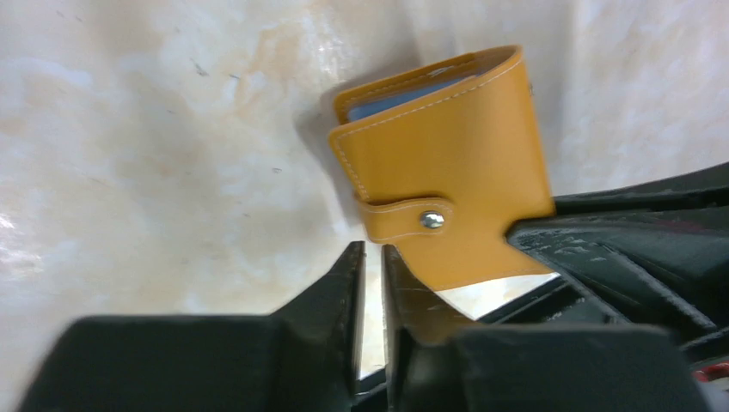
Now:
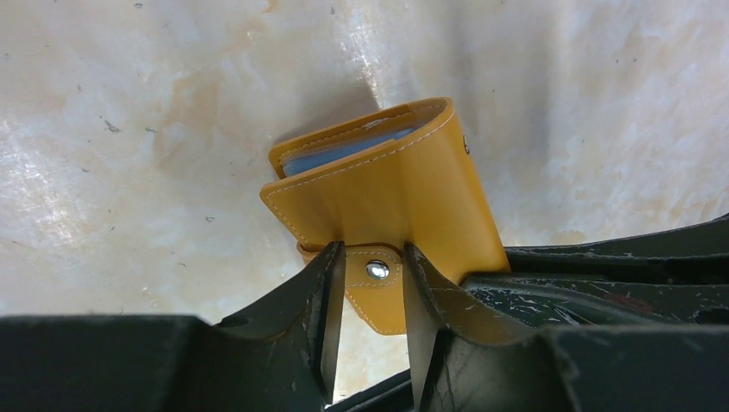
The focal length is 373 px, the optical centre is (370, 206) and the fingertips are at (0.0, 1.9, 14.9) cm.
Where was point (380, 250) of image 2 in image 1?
[435, 201]
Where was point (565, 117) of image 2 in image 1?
[578, 99]
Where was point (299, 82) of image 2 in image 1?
[367, 44]
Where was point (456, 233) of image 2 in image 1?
[510, 179]
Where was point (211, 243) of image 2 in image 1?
[275, 195]
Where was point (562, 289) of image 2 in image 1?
[614, 222]
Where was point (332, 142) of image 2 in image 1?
[396, 90]
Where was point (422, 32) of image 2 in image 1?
[468, 7]
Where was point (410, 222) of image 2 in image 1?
[467, 170]
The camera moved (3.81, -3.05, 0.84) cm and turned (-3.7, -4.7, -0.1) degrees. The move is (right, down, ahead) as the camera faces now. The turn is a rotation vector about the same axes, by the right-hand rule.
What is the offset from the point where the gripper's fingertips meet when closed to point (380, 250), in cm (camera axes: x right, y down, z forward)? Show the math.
Same point in image 1: (435, 201)
Lens distortion: small
With the camera's turn undone = (435, 201) rotated by (3.7, 4.7, 0.1) degrees = (467, 177)
Shift in x = 467 - 380 = 87 px
Pixels from centre = 467 - 370 = 97 px
Depth = (focal length * move right - pixels from centre * move ahead) / shift = (373 * 3.81 - 97 * 0.84) / 87 = (1421.13 - 81.48) / 87 = 1339.65 / 87 = 15.4 cm
Right of the camera = (x - centre x) * depth / focal length = (380 - 370) * 15.4 / 373 = 0.4 cm
Down from the camera = (y - centre y) * depth / focal length = (250 - 206) * 15.4 / 373 = 1.8 cm
From the fingertips = (right, down, depth) - fingertips = (0.4, 1.8, 15.4) - (0.0, 1.9, 14.9) = (0.4, -0.1, 0.5) cm
Is that point where the fingertips would close? yes
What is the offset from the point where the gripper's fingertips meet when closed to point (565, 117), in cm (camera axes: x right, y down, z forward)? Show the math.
Same point in image 1: (578, 99)
Lens distortion: small
With the camera's turn undone = (578, 99) rotated by (3.7, 4.7, 0.1) degrees = (626, 66)
Shift in x = 626 - 565 = 61 px
Pixels from centre = 626 - 370 = 256 px
Depth = (focal length * move right - pixels from centre * move ahead) / shift = (373 * 3.81 - 256 * 0.84) / 61 = (1421.13 - 215.04) / 61 = 1206.09 / 61 = 19.8 cm
Right of the camera = (x - centre x) * depth / focal length = (565 - 370) * 19.8 / 373 = 10.4 cm
Down from the camera = (y - centre y) * depth / focal length = (117 - 206) * 19.8 / 373 = -4.7 cm
From the fingertips = (right, down, depth) - fingertips = (10.4, -4.7, 19.8) - (0.0, 1.9, 14.9) = (10.4, -6.6, 4.9) cm
Is that point where the fingertips would close? no
